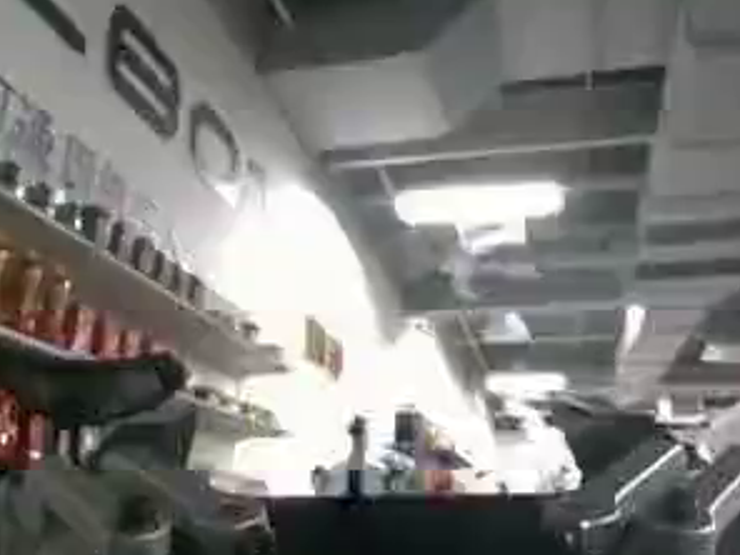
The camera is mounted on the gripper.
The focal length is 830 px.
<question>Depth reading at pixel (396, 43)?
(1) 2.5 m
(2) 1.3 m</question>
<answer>1</answer>
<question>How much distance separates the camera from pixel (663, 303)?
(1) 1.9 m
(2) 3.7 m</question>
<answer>2</answer>
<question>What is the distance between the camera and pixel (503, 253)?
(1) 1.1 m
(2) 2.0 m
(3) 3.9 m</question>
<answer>3</answer>
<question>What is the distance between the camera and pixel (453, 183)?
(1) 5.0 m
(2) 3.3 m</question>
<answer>2</answer>
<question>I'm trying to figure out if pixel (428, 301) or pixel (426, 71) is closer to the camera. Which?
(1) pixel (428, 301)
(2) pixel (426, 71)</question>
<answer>2</answer>
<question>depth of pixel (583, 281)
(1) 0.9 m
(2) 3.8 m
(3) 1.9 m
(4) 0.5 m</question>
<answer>2</answer>
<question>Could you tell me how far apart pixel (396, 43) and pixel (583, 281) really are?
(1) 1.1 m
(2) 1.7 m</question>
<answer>2</answer>
